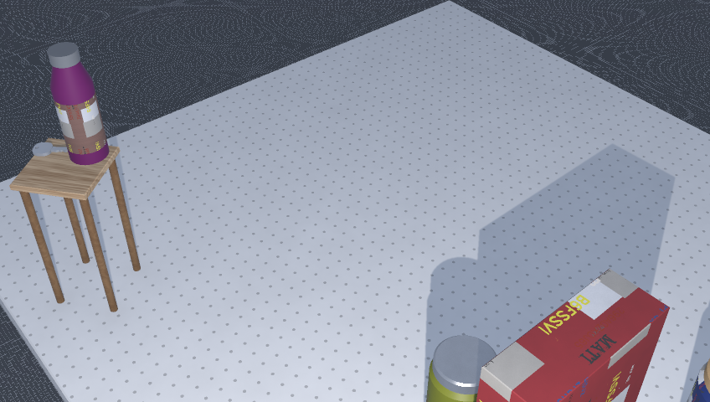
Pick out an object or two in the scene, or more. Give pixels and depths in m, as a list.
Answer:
- jar [457,369]: 0.751 m

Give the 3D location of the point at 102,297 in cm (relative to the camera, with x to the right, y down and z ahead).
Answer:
(-30.9, 11.8, 101.7)

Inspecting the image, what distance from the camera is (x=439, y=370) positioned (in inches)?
29.59

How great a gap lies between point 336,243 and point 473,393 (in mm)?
387

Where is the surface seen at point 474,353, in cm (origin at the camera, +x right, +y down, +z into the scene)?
(11.0, 14.1, 76.5)

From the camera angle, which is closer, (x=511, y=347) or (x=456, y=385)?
(x=511, y=347)

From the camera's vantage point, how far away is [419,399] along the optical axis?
2.961 feet

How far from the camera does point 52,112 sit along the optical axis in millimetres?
2914

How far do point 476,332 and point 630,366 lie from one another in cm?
26.8

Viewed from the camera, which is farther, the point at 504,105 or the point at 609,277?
the point at 504,105

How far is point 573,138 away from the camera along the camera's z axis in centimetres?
126.9

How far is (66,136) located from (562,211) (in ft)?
2.131

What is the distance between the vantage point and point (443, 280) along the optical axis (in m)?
1.040

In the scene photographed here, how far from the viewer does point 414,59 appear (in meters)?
1.445

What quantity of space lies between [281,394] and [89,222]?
11.11 inches

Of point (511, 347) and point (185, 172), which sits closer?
point (511, 347)

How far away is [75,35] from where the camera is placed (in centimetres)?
332.9

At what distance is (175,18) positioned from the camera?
3441mm
